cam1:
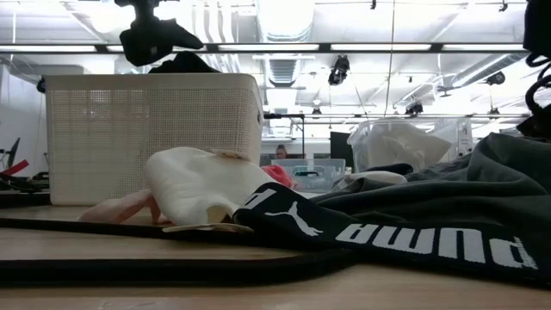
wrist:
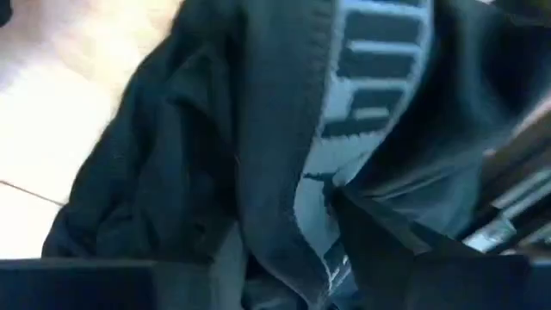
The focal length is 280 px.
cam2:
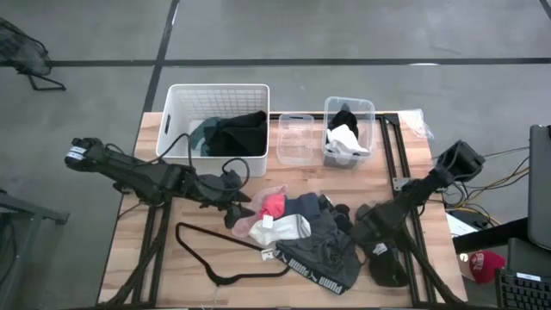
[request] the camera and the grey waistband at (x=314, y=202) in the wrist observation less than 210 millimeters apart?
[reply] Yes.
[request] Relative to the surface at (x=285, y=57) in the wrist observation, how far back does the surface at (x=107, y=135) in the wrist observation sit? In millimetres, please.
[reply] 20
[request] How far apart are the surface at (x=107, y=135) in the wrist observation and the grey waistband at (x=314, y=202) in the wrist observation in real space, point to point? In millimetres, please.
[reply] 73
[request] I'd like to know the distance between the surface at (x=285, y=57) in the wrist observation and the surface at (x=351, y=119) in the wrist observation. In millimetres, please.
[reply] 27
